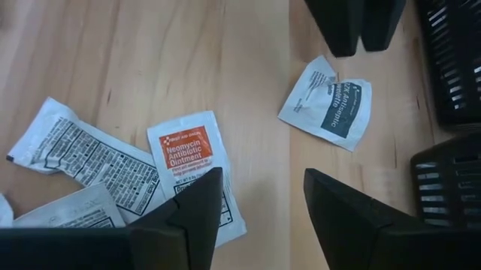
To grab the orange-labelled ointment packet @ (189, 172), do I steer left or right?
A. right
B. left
B
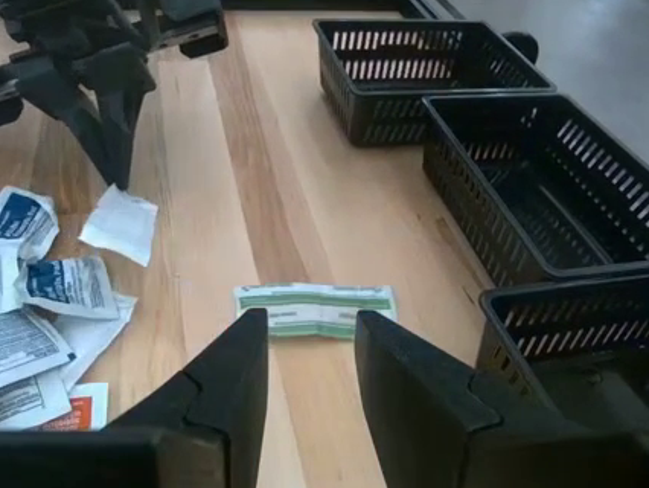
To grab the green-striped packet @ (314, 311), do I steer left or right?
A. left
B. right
B
